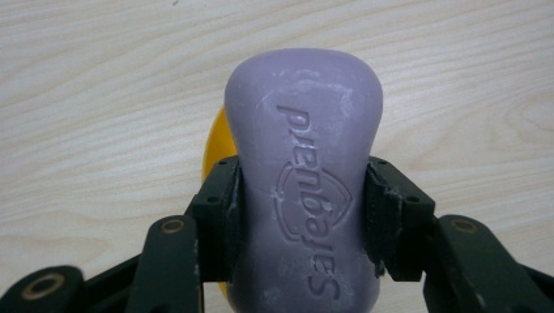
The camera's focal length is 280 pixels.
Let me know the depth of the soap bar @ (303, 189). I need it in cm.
8.1
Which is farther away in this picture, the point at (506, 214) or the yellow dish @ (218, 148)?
point at (506, 214)
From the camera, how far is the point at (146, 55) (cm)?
19.1
